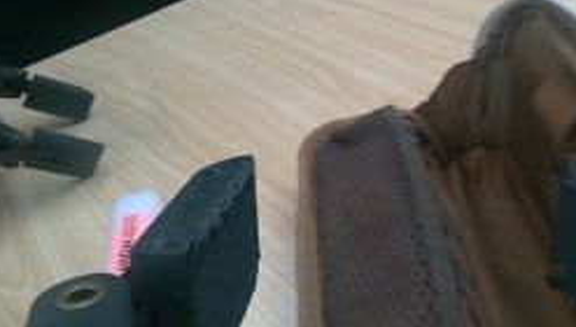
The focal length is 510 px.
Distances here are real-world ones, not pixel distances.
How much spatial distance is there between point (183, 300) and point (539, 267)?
0.616 feet

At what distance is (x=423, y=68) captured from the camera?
0.363 metres

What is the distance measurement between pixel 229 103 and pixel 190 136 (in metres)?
0.041

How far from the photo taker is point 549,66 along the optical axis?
18.6cm

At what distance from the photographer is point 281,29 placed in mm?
458

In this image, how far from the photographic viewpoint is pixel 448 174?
25.8cm

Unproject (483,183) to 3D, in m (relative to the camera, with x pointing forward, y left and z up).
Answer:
(0.250, -0.101, -0.010)

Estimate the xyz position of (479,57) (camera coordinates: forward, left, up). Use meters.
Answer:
(0.234, -0.092, 0.052)

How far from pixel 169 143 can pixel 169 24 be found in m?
0.201

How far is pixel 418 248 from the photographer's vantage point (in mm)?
168

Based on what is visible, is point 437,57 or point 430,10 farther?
point 430,10

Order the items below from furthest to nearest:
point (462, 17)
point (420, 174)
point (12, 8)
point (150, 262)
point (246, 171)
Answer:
1. point (12, 8)
2. point (462, 17)
3. point (420, 174)
4. point (246, 171)
5. point (150, 262)

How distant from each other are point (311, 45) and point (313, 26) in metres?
0.036

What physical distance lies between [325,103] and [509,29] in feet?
0.514

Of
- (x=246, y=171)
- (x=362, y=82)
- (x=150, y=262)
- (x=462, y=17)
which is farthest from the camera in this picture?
(x=462, y=17)

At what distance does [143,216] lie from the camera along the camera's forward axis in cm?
28.2

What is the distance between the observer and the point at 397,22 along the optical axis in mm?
427

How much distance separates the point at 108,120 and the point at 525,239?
0.995 feet

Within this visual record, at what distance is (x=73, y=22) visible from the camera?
634mm

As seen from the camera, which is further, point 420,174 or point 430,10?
point 430,10

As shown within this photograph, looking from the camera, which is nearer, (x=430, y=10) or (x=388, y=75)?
(x=388, y=75)

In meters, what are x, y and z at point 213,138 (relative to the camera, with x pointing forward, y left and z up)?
(0.349, 0.048, 0.017)

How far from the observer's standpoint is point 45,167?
0.324 metres
